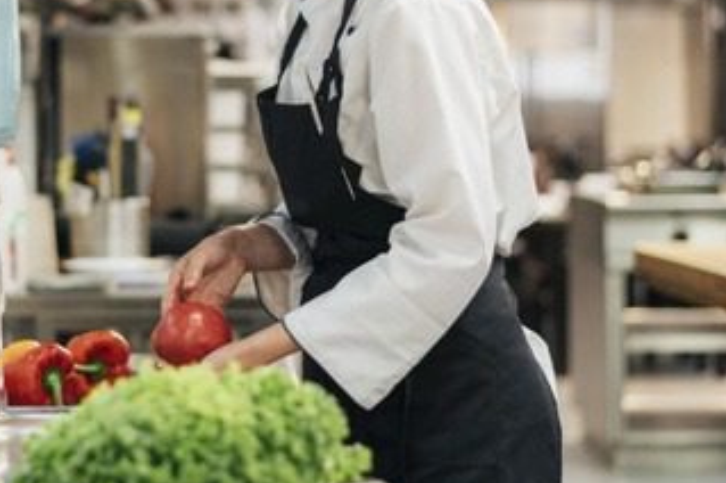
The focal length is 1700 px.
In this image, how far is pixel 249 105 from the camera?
340 inches

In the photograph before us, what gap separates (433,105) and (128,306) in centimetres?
261

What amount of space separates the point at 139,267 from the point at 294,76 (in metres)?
2.76

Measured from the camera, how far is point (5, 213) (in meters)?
4.41

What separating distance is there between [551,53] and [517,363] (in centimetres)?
1295

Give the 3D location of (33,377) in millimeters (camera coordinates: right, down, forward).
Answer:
(-449, 185, 2308)

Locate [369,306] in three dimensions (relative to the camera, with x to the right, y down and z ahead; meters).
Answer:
(0.01, 0.07, 1.88)

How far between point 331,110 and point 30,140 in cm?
413

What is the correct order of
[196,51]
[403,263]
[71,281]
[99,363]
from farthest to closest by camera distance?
[196,51], [71,281], [99,363], [403,263]

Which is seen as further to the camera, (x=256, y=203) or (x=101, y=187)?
(x=256, y=203)

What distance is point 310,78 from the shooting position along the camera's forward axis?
215cm

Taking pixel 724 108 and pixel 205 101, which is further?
pixel 724 108

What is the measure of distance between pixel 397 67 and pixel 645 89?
1351cm

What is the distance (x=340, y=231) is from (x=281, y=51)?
281mm

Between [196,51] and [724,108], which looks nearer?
[196,51]

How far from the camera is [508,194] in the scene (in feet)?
6.97

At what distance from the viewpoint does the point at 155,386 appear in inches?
56.6

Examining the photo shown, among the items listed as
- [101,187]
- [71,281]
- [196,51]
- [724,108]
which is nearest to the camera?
[71,281]

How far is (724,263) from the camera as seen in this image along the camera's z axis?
14.2 feet

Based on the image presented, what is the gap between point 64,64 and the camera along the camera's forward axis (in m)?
6.97

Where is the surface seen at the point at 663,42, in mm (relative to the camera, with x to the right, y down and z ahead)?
(2636, -1754, 15117)

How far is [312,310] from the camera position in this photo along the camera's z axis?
1.87 metres

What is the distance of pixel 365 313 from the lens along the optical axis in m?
1.87
